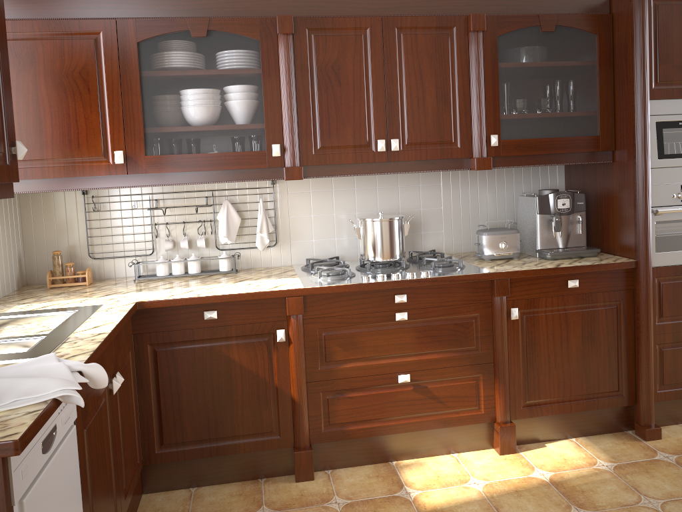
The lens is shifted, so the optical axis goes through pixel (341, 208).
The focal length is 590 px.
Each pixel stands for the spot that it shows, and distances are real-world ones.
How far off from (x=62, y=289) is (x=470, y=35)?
7.08 ft

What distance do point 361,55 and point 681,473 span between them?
7.09 feet

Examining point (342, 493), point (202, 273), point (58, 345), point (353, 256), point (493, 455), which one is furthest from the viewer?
point (353, 256)

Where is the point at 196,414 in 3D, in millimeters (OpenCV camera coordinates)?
(-590, 839, 2408)

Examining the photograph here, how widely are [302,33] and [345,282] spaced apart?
1070 mm

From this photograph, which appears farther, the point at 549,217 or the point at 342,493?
the point at 549,217

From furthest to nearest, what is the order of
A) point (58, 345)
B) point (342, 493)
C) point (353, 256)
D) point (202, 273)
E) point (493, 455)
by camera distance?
point (353, 256) > point (202, 273) > point (493, 455) > point (342, 493) > point (58, 345)

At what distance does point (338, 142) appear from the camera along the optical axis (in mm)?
2556

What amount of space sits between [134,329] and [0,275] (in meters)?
0.70

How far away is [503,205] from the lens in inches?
125

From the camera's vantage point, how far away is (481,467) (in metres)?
2.50

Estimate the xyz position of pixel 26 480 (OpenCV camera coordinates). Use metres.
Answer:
(-0.64, 0.56, 1.21)

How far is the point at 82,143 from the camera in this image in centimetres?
239

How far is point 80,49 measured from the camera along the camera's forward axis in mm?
2369

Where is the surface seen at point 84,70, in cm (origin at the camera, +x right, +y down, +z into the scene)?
(-103, -56, 238)

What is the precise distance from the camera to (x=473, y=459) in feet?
8.43

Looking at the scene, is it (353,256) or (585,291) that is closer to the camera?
(585,291)

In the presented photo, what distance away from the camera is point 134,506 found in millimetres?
2251

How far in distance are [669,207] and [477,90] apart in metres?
1.05

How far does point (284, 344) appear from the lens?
245 centimetres

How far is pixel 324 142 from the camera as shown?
2545 mm

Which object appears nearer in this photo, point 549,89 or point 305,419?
point 305,419

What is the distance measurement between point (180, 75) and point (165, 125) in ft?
0.72
